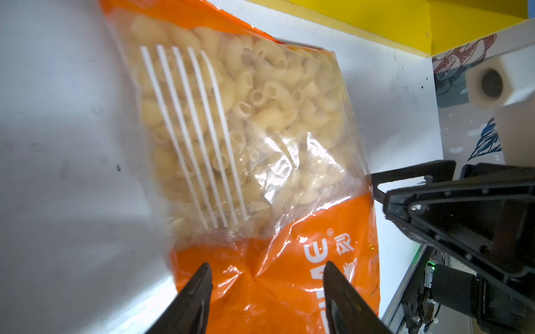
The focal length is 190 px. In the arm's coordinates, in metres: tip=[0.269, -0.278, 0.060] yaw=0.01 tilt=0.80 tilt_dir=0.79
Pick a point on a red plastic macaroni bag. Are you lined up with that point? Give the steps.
Red plastic macaroni bag: pixel (255, 232)
Where the gripper would land if lowered vertically: (239, 254)
Offset right in the picture: about 0.007 m
Offset up in the picture: about 0.012 m
Picture right, in the arm's axes = (cos(yaw), sin(yaw)) = (cos(0.01), sin(0.01)) = (1.000, 0.010)
Picture up, in the arm's axes = (-sin(yaw), cos(yaw)) = (-0.010, 1.000)
Move = offset right * picture right + offset up * picture up = 0.007 * (1.000, 0.010) + 0.012 * (-0.010, 1.000) = (0.007, 0.012) m
Goal = tip + move = (0.269, -0.278) + (0.007, 0.012) = (0.276, -0.266) m
Distance to move = sqrt(0.007^2 + 0.012^2) = 0.014 m
Lined up (within 0.02 m)? 0.014 < 0.02, so yes
